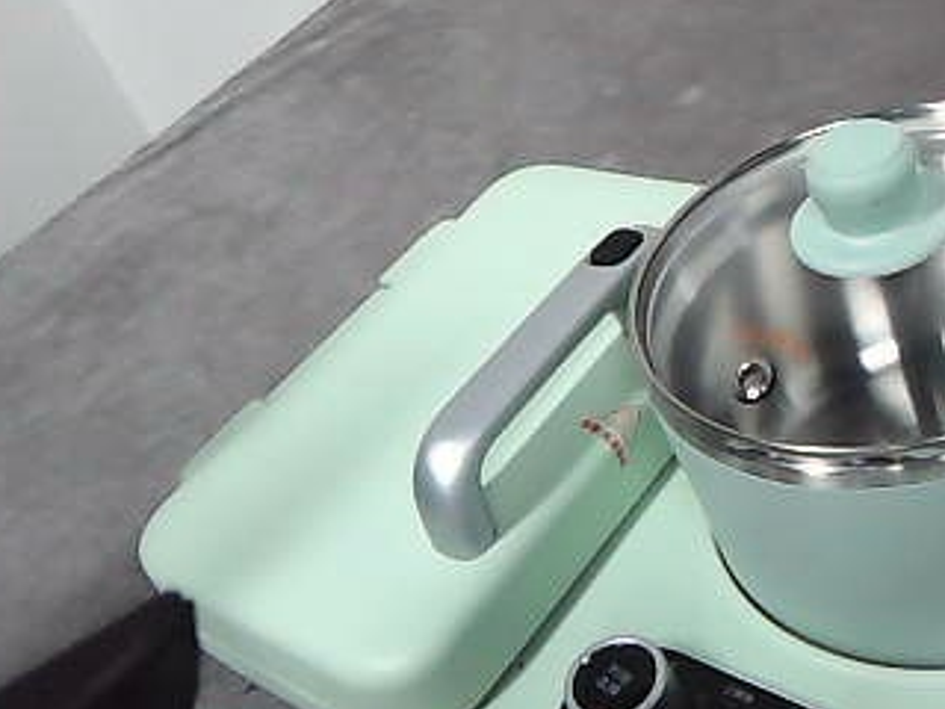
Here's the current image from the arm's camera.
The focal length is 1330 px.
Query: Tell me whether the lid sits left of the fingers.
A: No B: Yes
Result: A
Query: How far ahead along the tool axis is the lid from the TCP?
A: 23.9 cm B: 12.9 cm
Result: A
